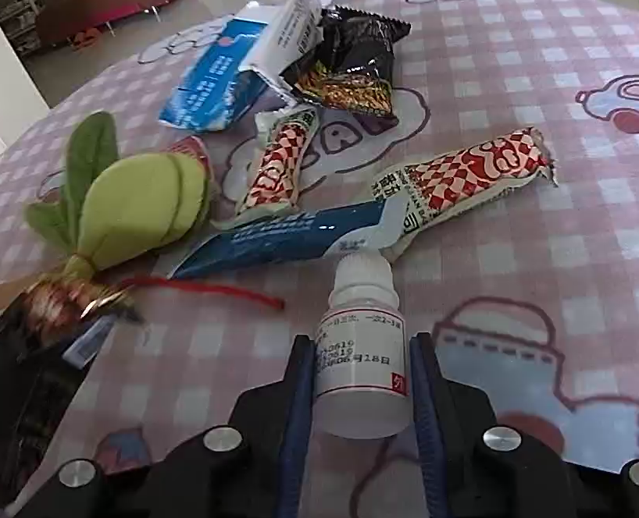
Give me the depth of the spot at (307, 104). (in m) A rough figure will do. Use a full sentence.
The spot at (307, 104) has a depth from the camera of 0.21 m.
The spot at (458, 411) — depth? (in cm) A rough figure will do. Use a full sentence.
The distance from the camera to the spot at (458, 411) is 9 cm.
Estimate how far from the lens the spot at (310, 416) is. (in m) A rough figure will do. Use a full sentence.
The spot at (310, 416) has a depth from the camera of 0.10 m.
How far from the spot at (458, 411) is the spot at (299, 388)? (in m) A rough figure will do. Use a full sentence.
The spot at (299, 388) and the spot at (458, 411) sit about 0.03 m from each other.
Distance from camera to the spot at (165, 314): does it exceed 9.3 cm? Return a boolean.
True
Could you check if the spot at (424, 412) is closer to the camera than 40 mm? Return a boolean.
False
